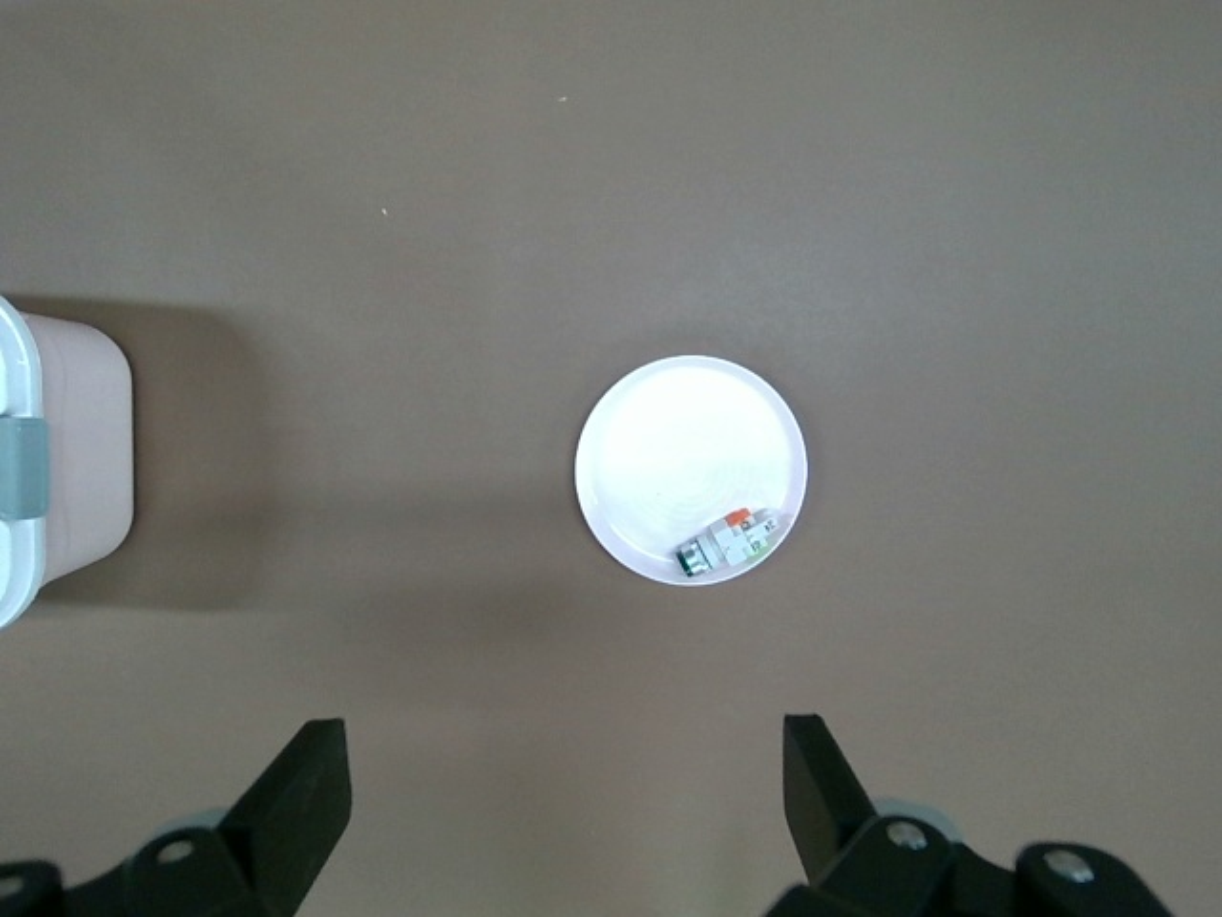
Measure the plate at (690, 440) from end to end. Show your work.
Real span ~ 18.5 cm
Edges: (575, 470), (806, 470)
Span in the image = 806 - 575 = 231 px
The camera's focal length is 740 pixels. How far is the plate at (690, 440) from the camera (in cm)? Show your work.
Distance = focal length * real span / span in the image = 740 * 18.5 / 231 = 59.3 cm
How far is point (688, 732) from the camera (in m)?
0.628
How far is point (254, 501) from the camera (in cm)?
61.7
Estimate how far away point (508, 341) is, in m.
0.599
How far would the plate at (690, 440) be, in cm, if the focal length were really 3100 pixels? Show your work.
Distance = focal length * real span / span in the image = 3100 * 18.5 / 231 = 248.3 cm
